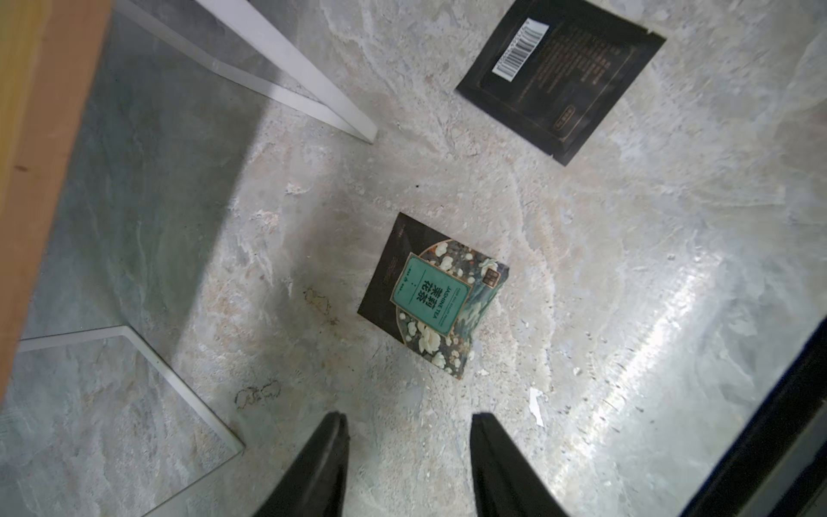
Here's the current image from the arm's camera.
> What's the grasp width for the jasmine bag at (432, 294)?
For the jasmine bag at (432, 294), the width is 8.3 cm.
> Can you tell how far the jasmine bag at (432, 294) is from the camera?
The jasmine bag at (432, 294) is at a depth of 20.5 cm.
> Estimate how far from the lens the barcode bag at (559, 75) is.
The distance from the camera to the barcode bag at (559, 75) comes out to 18.1 cm.
